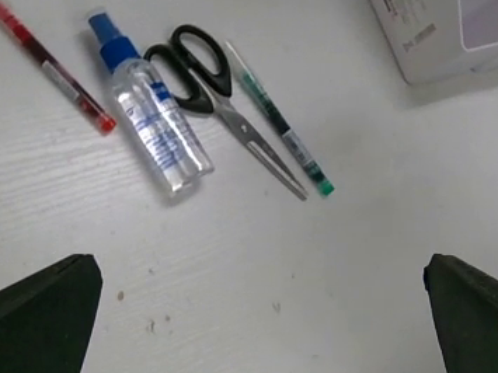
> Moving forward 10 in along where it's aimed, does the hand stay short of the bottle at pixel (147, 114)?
No
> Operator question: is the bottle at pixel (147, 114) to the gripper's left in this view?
Yes
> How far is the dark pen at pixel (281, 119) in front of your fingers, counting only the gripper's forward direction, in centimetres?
23.5 cm forward.
